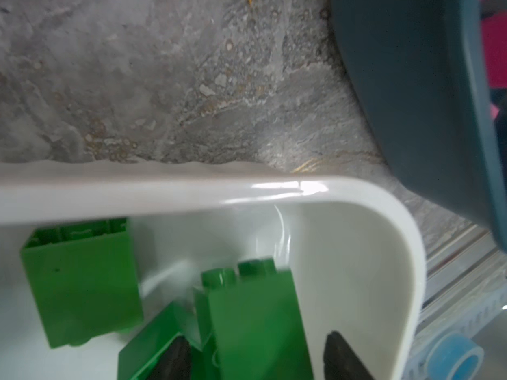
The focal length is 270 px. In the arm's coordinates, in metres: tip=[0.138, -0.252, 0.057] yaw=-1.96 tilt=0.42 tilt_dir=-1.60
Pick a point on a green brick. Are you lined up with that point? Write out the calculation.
Green brick: at (254, 313)
Going straight down, the gripper lands at: (253, 352)
Error right in the picture ~ 0.001 m
Error up in the picture ~ 0.014 m
Picture right, in the arm's axes = (cos(yaw), sin(yaw)) = (cos(-1.96), sin(-1.96)) = (-0.379, -0.925)
Picture up, in the arm's axes = (-sin(yaw), cos(yaw)) = (0.925, -0.379)
Move = error right * picture right + error up * picture up = 0.001 * (-0.379, -0.925) + 0.014 * (0.925, -0.379) = (0.013, -0.006) m
Goal = tip + move = (0.138, -0.252) + (0.013, -0.006) = (0.151, -0.258) m
Distance to move = sqrt(0.013**2 + (-0.006)**2) = 0.014 m
Lined up (within 0.02 m)? 0.014 < 0.02, so yes
